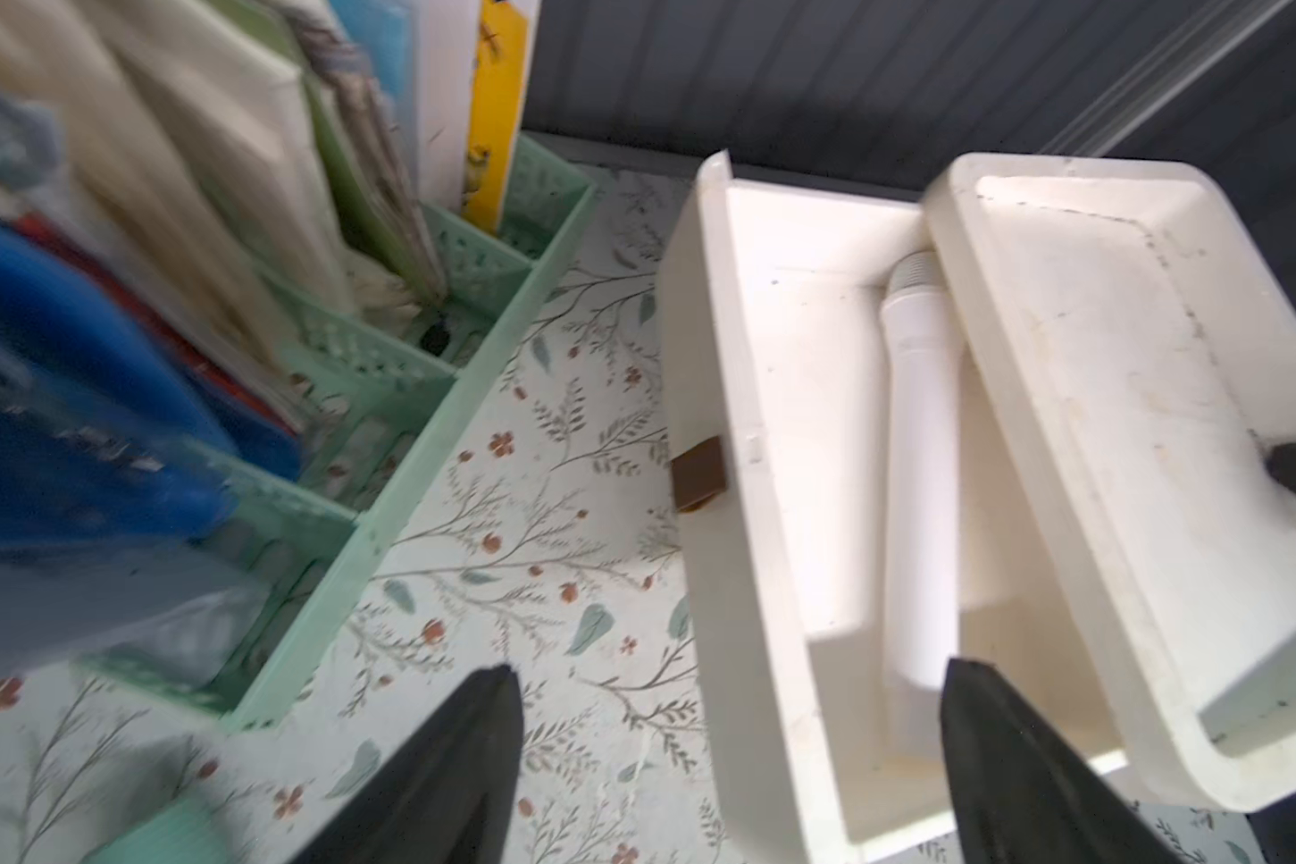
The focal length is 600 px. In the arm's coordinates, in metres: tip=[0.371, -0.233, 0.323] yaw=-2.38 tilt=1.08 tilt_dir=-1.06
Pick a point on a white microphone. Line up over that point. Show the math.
White microphone: at (924, 346)
Spot straight below the gripper: (593, 717)
Offset right in the picture ~ 0.160 m
Offset up in the picture ~ 0.159 m
Picture right, in the arm's axes = (cos(yaw), sin(yaw)) = (cos(-2.38), sin(-2.38)) = (-0.724, -0.690)
Picture up, in the arm's axes = (-sin(yaw), cos(yaw)) = (0.690, -0.724)
Move = offset right * picture right + offset up * picture up = 0.160 * (-0.724, -0.690) + 0.159 * (0.690, -0.724) = (-0.006, -0.226) m
Target = tip + move = (0.371, -0.233) + (-0.006, -0.226) = (0.365, -0.459) m
Length of the move = sqrt((-0.006)**2 + (-0.226)**2) = 0.226 m
Lined up before the move (within 0.02 m)? 0.226 >= 0.02, so no
